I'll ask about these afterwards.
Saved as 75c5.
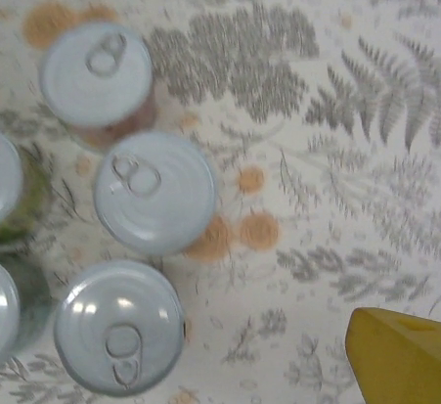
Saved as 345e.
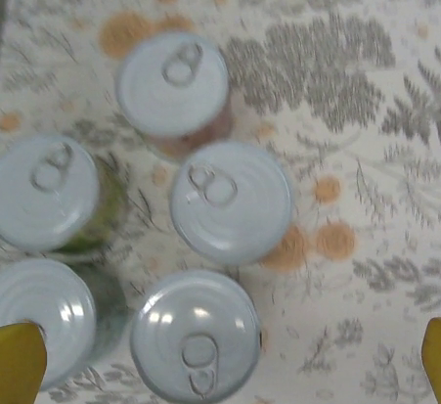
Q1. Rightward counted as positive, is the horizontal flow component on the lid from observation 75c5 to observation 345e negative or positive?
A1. positive

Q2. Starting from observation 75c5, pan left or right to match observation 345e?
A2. left

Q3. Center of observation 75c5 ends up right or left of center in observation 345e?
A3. right

